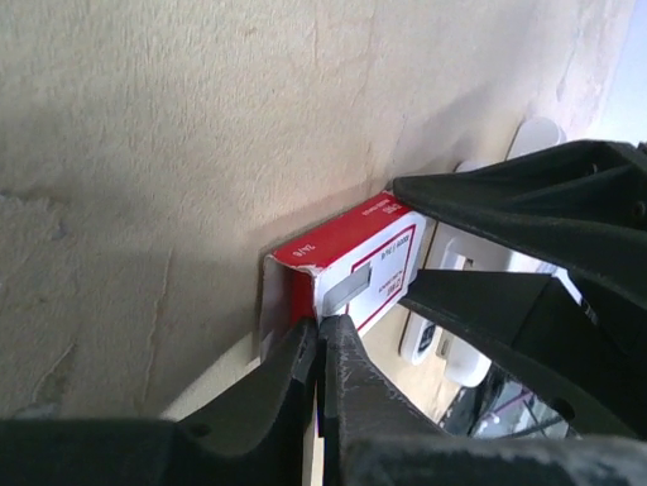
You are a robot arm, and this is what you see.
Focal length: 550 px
Q: Compute the distance along the gripper's forward axis from the finger tips to the box @ (341, 271). [centimeters] A rough figure will do.
A: 1
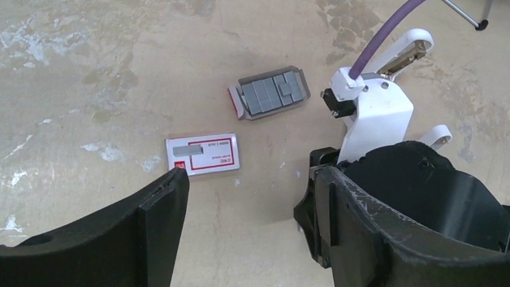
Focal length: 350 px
Q: Compute the distance along the gripper's forward axis from the finger tips to the red-and-white box @ (201, 154). [centimeters] A rough figure will do.
A: 12
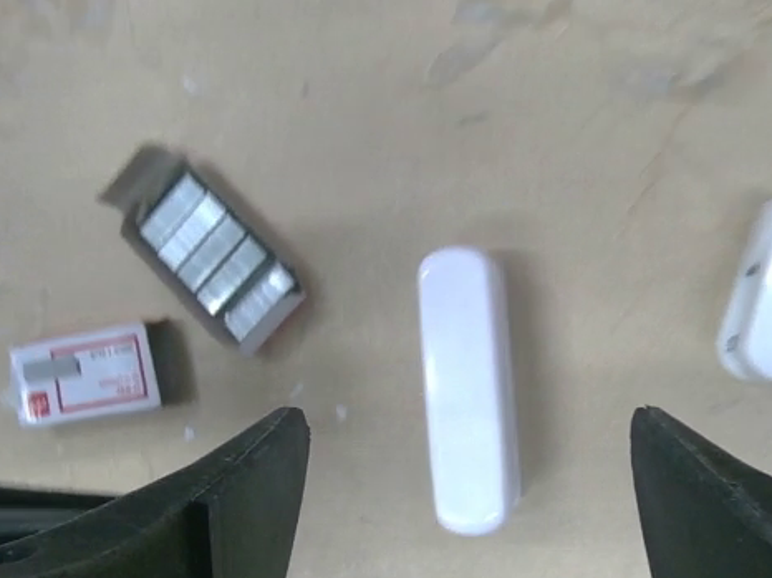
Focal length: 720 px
Q: Compute the distance along the gripper's forward axis from the finger tips to the red-and-white box @ (83, 375). [centimeters] A rough figure will do.
A: 10
